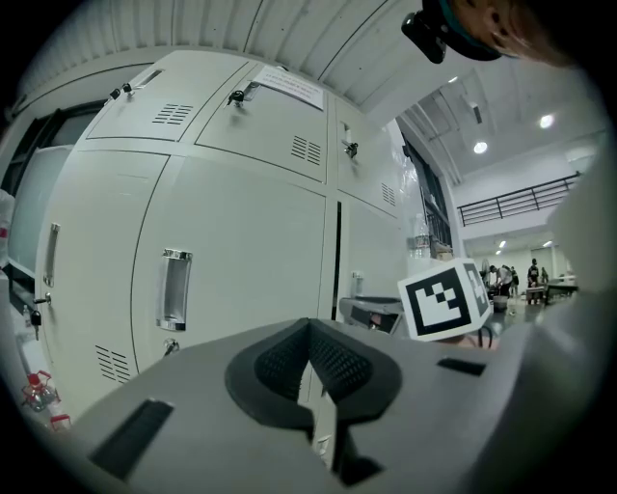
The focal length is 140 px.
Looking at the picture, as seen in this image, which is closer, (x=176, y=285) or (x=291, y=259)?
(x=176, y=285)

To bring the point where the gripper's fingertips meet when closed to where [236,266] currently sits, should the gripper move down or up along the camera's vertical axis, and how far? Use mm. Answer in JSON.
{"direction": "up", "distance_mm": 26}

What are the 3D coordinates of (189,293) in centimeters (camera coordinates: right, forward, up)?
(-15.8, 15.9, -6.1)

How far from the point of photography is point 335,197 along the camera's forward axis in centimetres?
29.9

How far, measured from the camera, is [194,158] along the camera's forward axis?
7.00 inches

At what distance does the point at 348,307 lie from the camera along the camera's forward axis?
0.212 m

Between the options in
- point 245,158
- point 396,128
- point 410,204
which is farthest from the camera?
point 396,128

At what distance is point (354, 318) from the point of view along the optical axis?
0.196 m

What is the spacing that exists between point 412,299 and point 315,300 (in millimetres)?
158

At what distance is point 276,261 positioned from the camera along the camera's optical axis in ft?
0.730

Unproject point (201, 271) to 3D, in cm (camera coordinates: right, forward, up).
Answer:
(-14.4, 17.0, -3.2)

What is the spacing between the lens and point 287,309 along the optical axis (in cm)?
22.0

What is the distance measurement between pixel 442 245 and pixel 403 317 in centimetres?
238.0

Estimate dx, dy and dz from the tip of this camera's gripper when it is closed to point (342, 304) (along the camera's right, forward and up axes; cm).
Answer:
(4.9, 11.7, -3.9)

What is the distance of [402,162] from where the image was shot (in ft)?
2.227

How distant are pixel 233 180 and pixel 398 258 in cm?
44.2

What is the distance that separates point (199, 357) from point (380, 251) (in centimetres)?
37.4

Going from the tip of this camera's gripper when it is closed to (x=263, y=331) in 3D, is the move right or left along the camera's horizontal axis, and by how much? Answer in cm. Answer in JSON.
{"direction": "left", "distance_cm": 3.7}

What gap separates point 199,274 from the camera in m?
0.169

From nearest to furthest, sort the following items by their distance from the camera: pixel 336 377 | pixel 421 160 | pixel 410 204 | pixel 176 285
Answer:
1. pixel 336 377
2. pixel 176 285
3. pixel 410 204
4. pixel 421 160

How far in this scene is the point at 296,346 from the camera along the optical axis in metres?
0.087

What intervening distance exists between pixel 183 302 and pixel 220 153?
0.236 metres

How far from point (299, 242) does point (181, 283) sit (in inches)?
7.32

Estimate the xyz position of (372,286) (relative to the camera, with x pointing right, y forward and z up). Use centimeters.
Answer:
(14.7, 31.0, -8.7)

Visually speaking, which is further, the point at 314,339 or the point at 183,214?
the point at 183,214

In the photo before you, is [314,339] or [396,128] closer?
[314,339]

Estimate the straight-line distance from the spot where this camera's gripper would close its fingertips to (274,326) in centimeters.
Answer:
3.5
